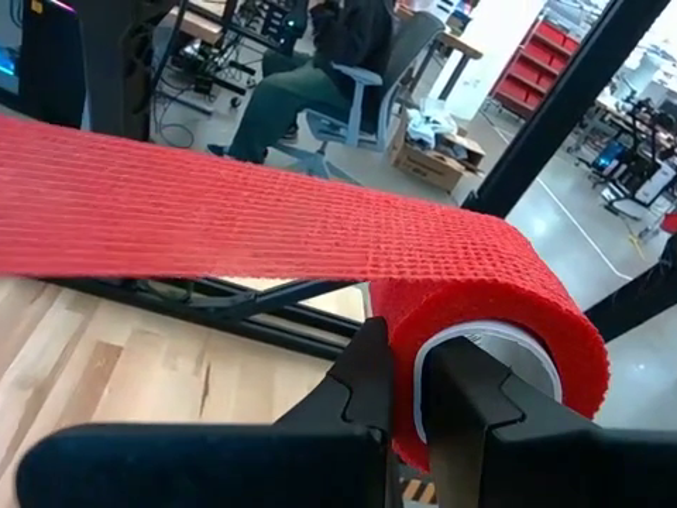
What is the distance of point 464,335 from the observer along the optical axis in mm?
86

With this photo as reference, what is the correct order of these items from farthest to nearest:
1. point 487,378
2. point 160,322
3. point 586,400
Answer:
point 160,322, point 586,400, point 487,378

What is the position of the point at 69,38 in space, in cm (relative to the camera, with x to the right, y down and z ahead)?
(-105.4, -84.5, 182.6)

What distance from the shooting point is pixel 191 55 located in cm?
304.1

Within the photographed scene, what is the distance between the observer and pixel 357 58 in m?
2.153

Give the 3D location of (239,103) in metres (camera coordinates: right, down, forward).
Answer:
(-0.704, -1.067, 3.280)

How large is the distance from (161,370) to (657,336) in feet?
11.981

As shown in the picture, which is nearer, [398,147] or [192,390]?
[192,390]

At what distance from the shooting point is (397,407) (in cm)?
8.9

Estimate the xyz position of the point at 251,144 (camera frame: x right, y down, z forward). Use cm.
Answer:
(-47.3, -59.9, 253.0)

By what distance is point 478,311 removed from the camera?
0.087m

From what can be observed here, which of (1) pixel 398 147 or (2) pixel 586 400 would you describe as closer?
(2) pixel 586 400

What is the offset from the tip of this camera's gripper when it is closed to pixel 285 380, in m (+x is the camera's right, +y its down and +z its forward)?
(-0.081, 0.139, 0.467)

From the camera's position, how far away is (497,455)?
0.176 feet

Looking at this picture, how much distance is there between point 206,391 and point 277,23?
2249 millimetres

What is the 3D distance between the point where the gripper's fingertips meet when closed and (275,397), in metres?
0.473

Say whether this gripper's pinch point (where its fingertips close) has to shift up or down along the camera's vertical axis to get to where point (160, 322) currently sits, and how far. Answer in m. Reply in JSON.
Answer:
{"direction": "down", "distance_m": 0.063}

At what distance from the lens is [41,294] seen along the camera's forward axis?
1.712 feet

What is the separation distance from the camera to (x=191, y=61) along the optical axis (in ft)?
10.010

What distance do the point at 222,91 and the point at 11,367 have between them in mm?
3142

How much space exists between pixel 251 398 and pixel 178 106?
8.705 feet

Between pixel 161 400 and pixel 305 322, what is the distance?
0.227 metres

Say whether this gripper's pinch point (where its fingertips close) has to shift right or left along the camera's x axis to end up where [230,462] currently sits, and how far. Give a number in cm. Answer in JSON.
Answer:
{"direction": "left", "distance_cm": 2.3}

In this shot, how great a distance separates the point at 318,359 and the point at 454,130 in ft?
10.667

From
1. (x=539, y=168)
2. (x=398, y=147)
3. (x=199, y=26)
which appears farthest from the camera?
(x=398, y=147)

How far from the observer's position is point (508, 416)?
5.9 centimetres

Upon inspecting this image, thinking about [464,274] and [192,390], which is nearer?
[464,274]
